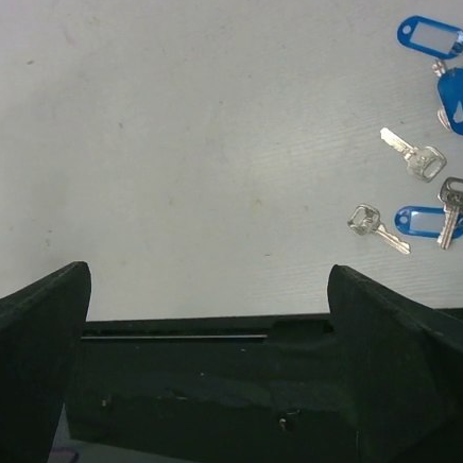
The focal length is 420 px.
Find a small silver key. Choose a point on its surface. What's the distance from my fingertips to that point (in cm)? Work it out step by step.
Where the fingertips would meet: pixel (208, 269), depth ≈ 14.9 cm
Small silver key: pixel (456, 199), depth ≈ 30.1 cm
Forward = object depth - fingertip depth = 30.1 - 14.9 = 15.2 cm
Right of the fingertips ≈ 17.7 cm
Down from the fingertips ≈ -3.1 cm
Straight-line distance = √(forward² + right² + down²) = √(15.2² + 17.7² + (-3.1)²) = 23.5 cm
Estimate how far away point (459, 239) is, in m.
0.30
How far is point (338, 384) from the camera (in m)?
0.36
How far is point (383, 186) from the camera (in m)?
0.33
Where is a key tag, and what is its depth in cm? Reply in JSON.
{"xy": [423, 222], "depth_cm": 31.4}
